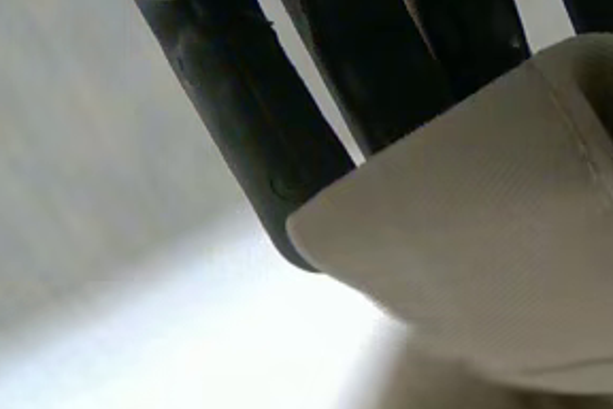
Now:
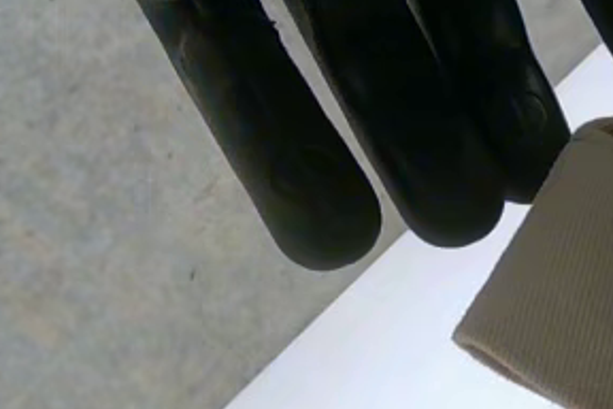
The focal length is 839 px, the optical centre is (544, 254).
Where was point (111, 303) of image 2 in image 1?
[64, 140]
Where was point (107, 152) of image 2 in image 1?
out of view
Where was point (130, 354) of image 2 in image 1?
[71, 197]
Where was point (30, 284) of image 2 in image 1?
out of view
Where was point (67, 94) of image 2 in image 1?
out of view
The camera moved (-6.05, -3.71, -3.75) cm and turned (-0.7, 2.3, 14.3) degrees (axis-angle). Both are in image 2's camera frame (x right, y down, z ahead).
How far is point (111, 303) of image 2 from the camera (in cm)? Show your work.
Same point in image 1: (64, 140)
Lens distortion: small
Corrected for the turn = (64, 140) rotated by (0.7, -2.3, -14.3) degrees = (3, 256)
Parallax in x = 3 - 111 = -108 px
Pixels from centre = 3 - 544 = -541 px
Depth = (focal length * move right - pixels from centre * move ahead) / parallax = (839 * (-6.05) - (-541) * (-3.75)) / (-108) = (-5075.95 - 2028.75) / (-108) = -7104.7 / (-108) = 65.8 cm
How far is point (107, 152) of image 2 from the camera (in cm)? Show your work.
Same point in image 1: out of view, so can't triangulate
Depth by eye ~ 63.8 cm
